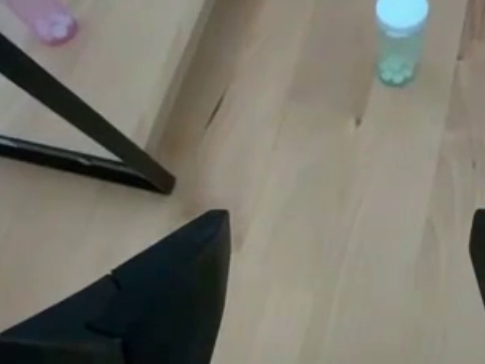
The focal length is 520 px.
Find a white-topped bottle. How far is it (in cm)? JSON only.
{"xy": [401, 7], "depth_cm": 26.1}
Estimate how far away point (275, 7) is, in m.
0.349
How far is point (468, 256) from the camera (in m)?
0.269
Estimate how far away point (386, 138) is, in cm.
30.1
